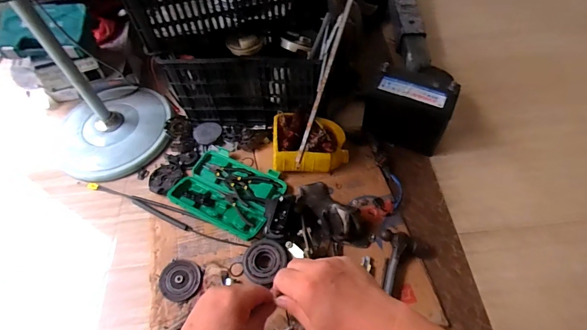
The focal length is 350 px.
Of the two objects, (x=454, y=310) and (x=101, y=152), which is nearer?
(x=454, y=310)

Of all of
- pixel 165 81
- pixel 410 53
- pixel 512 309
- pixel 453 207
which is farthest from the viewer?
pixel 410 53

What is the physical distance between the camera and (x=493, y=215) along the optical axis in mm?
985

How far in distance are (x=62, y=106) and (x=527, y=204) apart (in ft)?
5.135

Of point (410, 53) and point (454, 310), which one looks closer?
point (454, 310)

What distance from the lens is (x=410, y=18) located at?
4.317ft

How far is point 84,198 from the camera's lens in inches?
41.66

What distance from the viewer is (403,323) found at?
309 mm

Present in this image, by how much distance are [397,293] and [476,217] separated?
339 millimetres

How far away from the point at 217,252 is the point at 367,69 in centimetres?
93.3

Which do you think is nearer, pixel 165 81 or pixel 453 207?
pixel 453 207

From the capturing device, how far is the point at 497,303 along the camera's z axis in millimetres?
843

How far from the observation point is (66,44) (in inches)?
40.15

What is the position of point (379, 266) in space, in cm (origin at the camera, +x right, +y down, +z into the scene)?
(21.8, 25.9, 88.2)

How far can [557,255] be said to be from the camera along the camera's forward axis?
897 mm

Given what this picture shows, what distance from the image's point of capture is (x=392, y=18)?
4.616 feet

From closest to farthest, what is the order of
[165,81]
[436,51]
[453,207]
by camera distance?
[453,207], [165,81], [436,51]

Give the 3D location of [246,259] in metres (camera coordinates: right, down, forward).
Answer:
(-0.122, 0.245, 0.892)

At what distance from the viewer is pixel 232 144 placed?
3.679 feet

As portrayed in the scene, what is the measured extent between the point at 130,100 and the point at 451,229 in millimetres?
1118

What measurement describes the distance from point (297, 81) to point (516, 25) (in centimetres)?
98.9

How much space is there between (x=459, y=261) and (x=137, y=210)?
2.989 feet

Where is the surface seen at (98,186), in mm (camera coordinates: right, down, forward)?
(-603, 67, 1071)
